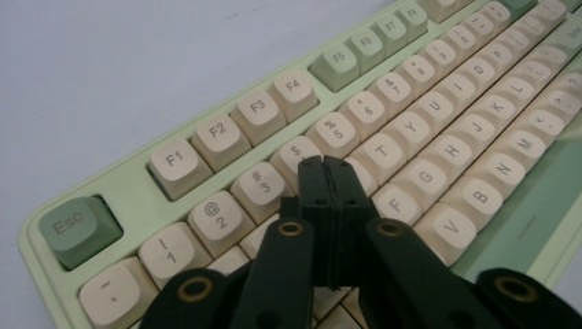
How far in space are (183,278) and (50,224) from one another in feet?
0.207

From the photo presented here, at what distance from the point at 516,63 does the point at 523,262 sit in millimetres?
115

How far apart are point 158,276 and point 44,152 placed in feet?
0.369

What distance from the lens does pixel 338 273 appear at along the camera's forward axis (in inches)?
2.96

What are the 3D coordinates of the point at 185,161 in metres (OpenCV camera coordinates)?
(-0.038, -0.001, 0.108)

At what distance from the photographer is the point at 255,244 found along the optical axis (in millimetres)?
100

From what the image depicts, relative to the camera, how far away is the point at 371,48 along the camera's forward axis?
0.474 feet

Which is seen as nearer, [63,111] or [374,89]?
[374,89]

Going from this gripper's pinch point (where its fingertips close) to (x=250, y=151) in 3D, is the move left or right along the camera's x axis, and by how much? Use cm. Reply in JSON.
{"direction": "left", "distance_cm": 2.6}

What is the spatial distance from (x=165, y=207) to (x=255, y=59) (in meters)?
0.120

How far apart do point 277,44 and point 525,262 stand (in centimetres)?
17.5

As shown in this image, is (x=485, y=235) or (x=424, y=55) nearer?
(x=485, y=235)

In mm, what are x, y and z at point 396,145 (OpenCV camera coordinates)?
(43, -8, 123)

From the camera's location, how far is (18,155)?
150mm

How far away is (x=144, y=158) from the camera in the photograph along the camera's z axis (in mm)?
117

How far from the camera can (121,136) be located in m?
0.158

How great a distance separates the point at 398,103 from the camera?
13.3cm

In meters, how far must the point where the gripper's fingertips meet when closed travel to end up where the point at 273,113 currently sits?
0.034

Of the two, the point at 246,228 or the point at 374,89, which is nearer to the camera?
the point at 246,228

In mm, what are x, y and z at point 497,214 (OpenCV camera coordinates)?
(81, 20, 116)

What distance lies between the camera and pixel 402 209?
0.110 meters

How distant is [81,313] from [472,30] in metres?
0.214

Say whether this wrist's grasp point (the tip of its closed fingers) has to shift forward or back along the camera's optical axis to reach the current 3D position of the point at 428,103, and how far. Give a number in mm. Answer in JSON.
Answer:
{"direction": "forward", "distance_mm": 22}

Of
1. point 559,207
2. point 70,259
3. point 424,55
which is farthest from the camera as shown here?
point 424,55

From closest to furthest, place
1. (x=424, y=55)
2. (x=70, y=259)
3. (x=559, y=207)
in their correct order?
1. (x=70, y=259)
2. (x=559, y=207)
3. (x=424, y=55)

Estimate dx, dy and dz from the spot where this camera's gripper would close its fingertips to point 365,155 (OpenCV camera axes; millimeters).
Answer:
(20, -11, 6)

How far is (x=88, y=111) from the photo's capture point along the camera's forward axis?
166 millimetres
